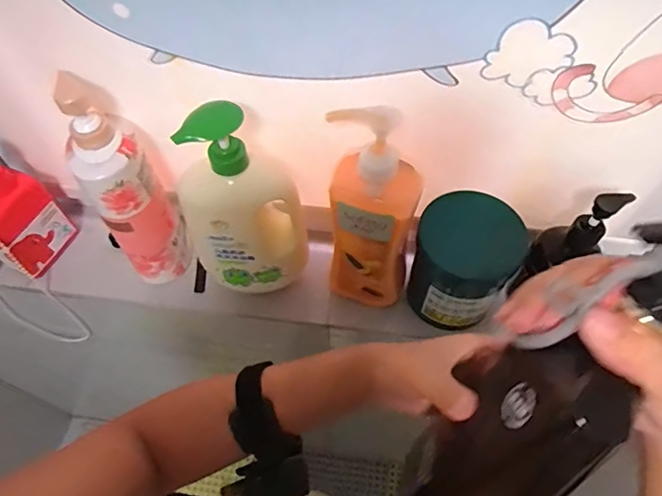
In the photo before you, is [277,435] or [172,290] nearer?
[277,435]

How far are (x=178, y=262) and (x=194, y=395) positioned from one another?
0.244m

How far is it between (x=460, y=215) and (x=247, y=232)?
0.229 m

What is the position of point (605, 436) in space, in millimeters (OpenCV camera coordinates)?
(125, 86, 220)

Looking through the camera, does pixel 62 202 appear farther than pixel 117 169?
Yes

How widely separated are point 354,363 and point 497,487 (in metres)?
0.135

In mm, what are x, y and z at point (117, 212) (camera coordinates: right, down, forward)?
(-222, -37, 504)

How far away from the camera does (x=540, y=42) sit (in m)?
0.365

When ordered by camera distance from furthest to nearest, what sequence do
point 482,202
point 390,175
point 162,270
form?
point 162,270 > point 482,202 > point 390,175

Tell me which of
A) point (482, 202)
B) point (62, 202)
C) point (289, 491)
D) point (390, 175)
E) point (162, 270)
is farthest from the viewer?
point (62, 202)

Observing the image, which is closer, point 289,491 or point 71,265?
point 289,491

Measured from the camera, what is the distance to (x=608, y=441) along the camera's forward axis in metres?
0.219

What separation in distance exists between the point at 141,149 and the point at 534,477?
1.473 ft

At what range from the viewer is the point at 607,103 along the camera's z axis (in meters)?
0.407

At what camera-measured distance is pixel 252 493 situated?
386 mm

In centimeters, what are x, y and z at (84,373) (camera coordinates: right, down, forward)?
(-71.3, 36.3, 139.9)

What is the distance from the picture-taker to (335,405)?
1.228 feet

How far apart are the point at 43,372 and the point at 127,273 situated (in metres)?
0.875

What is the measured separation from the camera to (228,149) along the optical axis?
432 mm

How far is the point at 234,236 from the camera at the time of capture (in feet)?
1.652

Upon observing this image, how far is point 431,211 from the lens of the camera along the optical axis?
0.527 metres

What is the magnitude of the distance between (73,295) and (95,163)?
0.817ft

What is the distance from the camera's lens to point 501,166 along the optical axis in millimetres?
490
